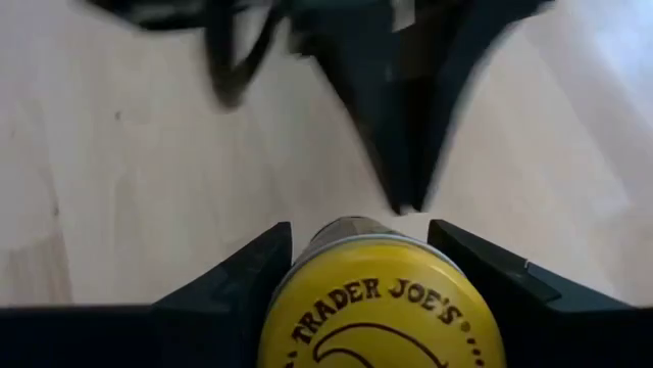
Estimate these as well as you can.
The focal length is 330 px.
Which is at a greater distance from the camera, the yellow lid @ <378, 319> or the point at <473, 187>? Probably the point at <473, 187>.
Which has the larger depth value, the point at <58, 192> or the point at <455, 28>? The point at <58, 192> is further away.
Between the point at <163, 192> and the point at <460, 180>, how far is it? About 20.8 centimeters.
